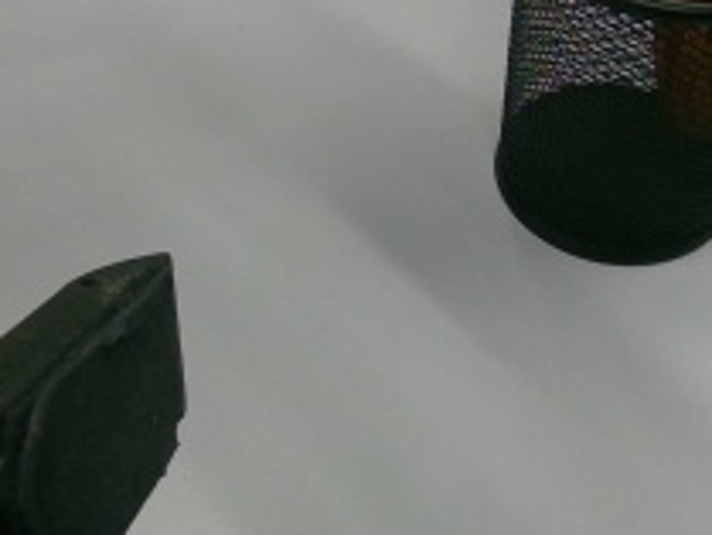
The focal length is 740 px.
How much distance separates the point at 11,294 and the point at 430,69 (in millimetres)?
173

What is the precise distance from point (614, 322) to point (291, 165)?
12.6 cm

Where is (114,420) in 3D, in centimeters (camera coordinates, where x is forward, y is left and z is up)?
(7.8, 2.4, -1.5)

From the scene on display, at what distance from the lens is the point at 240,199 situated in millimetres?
264

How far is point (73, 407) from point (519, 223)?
0.196m

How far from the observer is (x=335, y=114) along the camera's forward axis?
285 millimetres

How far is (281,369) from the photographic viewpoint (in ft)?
0.728

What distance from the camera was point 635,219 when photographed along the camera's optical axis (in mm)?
219

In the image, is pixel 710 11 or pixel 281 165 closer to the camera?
pixel 710 11

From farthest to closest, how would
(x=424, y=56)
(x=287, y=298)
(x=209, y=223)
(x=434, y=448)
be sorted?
1. (x=424, y=56)
2. (x=209, y=223)
3. (x=287, y=298)
4. (x=434, y=448)

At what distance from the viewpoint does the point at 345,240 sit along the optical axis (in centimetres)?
24.8

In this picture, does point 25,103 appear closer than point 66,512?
No

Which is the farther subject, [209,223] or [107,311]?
[209,223]

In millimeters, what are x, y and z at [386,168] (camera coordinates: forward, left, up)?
(266, -11, 36)

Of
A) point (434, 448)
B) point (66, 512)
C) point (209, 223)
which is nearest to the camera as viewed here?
point (66, 512)

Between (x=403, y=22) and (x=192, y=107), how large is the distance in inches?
3.82

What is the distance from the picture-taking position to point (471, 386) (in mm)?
212

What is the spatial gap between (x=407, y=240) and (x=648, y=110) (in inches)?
3.56

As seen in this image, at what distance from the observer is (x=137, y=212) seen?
0.866 feet

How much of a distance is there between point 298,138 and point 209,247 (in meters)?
0.056

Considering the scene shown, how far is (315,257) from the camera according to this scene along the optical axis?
246mm

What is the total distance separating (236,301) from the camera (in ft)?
0.779

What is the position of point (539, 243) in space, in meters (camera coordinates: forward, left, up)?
(0.240, -0.061, 0.008)
